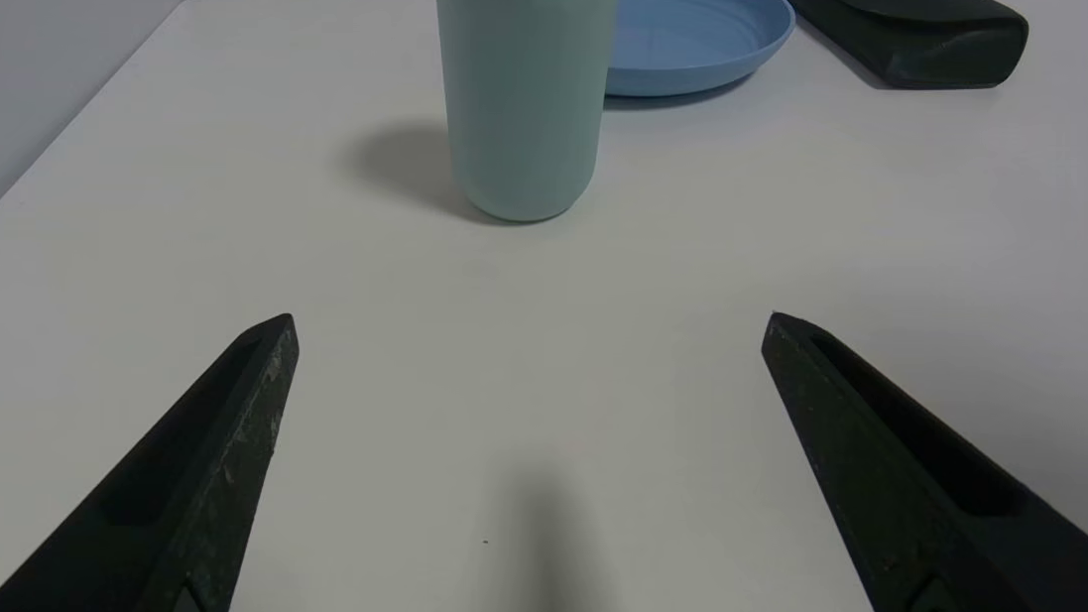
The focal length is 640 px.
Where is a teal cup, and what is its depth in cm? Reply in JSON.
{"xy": [526, 34], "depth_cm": 22.7}
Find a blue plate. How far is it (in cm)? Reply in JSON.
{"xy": [698, 32], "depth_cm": 43.2}
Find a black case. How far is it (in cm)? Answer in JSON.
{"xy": [931, 37], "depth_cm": 36.2}
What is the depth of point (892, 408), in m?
0.09
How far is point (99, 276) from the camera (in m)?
0.28
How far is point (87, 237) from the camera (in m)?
0.30
